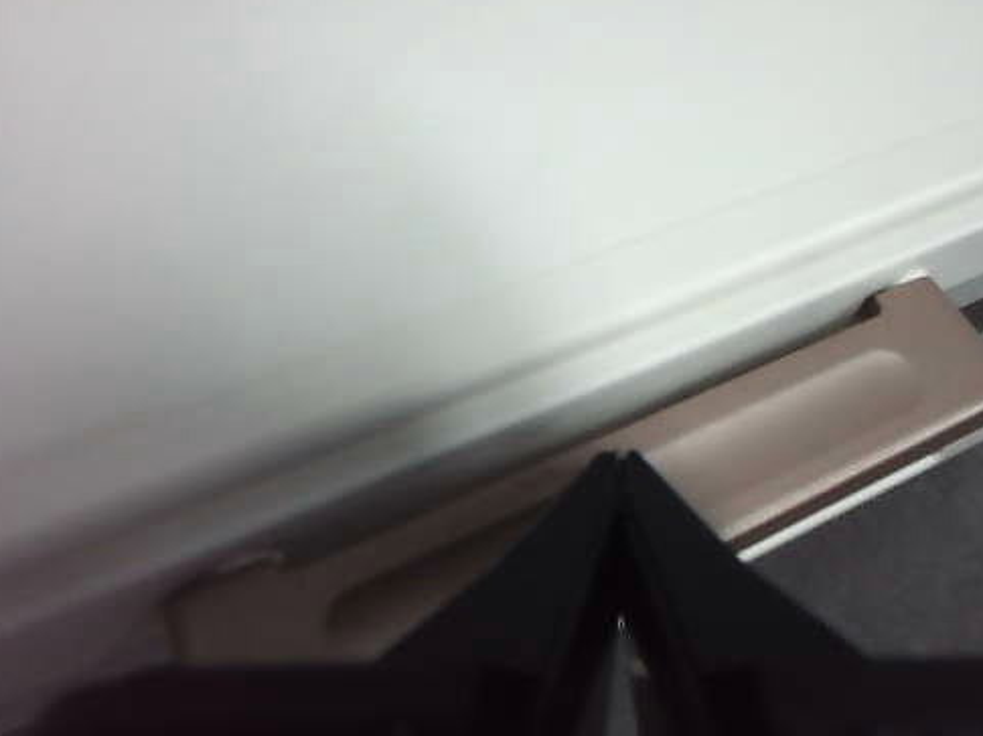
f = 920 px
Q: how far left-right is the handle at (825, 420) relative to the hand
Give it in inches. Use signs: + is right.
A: 1.2
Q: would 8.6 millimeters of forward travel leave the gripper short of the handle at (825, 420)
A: yes
